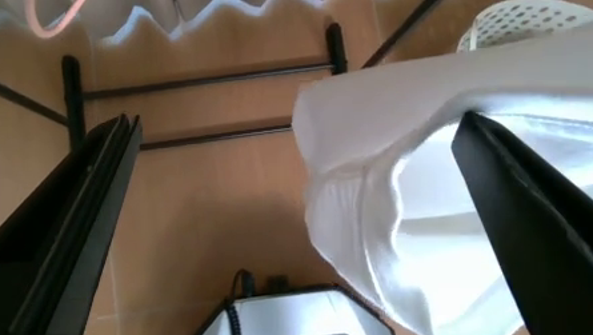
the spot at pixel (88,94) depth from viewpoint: 116.6 cm
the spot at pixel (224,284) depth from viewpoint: 116.7 cm
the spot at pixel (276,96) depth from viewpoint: 124.1 cm
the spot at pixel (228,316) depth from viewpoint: 91.1 cm
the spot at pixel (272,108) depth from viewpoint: 123.6 cm
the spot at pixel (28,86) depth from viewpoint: 115.7 cm
